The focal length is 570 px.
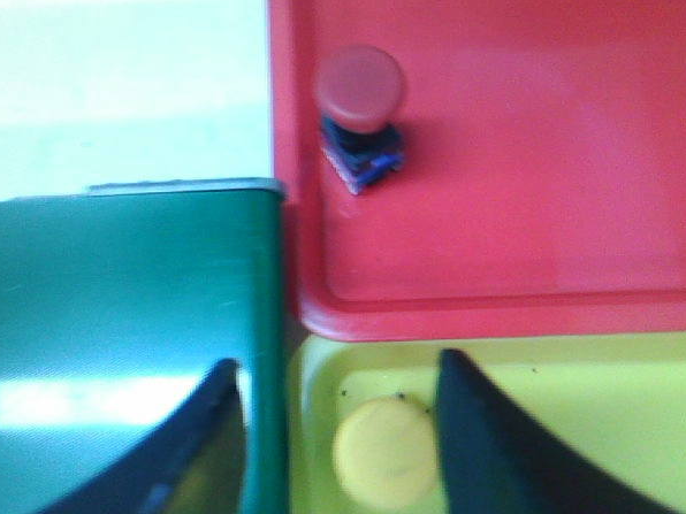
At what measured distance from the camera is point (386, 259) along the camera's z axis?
0.296 m

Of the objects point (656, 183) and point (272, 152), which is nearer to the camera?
point (272, 152)

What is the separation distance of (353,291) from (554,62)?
0.574 feet

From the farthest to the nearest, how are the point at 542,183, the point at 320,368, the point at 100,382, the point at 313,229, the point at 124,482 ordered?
the point at 542,183 > the point at 313,229 > the point at 320,368 > the point at 100,382 > the point at 124,482

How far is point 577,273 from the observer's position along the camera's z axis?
0.960 feet

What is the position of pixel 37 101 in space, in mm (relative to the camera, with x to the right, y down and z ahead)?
(-176, -89, 325)

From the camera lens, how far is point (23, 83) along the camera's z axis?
328 mm

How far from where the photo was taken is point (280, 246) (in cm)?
23.4

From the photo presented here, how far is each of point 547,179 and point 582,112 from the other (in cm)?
4.6

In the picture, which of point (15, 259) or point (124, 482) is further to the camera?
point (15, 259)

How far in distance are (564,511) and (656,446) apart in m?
0.250

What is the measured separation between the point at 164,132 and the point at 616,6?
0.890ft

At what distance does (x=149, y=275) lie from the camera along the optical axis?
0.226 m

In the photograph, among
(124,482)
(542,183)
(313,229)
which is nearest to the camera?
(124,482)

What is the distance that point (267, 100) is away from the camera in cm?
32.3

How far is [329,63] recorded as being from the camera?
0.239m

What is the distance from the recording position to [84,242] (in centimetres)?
22.9

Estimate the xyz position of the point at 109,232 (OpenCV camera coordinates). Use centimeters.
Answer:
(-9.4, -1.0, 23.0)

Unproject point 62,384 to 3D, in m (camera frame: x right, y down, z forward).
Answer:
(-0.106, 0.048, 0.216)

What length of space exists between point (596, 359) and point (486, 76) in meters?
0.164

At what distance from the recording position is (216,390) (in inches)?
3.81

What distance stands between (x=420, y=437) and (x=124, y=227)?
0.141 metres

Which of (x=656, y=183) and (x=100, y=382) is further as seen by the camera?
(x=656, y=183)
